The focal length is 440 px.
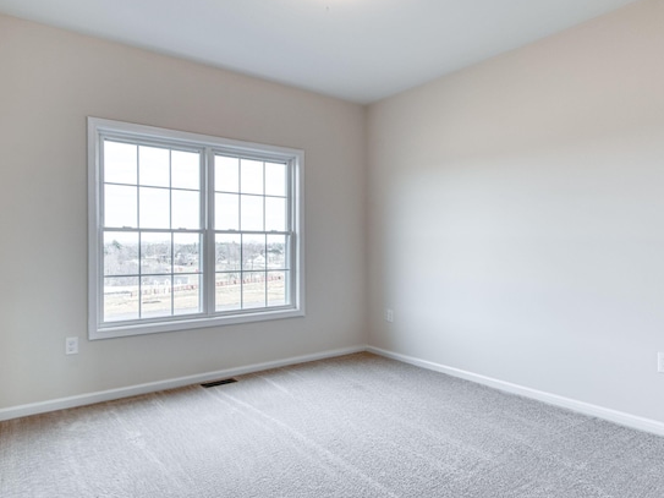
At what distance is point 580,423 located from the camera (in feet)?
9.36

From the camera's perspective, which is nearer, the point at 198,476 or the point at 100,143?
the point at 198,476

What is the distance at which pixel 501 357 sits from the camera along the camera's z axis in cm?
360

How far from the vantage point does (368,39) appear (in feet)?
11.0

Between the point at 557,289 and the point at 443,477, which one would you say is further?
the point at 557,289

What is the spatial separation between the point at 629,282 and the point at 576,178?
79cm

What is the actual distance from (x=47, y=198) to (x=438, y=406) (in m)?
3.18

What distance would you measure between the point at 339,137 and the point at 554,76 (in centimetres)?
216

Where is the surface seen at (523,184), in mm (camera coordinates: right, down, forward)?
(1508, -509, 3439)

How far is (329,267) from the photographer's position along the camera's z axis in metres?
4.65

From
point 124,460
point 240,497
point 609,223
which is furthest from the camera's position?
point 609,223

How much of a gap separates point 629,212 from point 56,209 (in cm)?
394

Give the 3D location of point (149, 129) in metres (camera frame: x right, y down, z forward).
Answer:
(-1.46, -0.96, 3.59)

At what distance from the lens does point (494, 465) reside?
233 centimetres

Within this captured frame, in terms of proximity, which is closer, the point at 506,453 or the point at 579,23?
the point at 506,453

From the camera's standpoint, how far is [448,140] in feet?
13.3

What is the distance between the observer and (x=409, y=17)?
3.04 m

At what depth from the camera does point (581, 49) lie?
3073mm

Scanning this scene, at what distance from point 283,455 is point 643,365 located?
7.63 ft

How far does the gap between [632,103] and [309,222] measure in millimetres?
2829

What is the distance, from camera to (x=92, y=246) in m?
3.35

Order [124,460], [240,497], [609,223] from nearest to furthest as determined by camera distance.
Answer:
[240,497]
[124,460]
[609,223]

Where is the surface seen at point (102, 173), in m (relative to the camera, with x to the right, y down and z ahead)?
(-1.77, -0.58, 3.46)
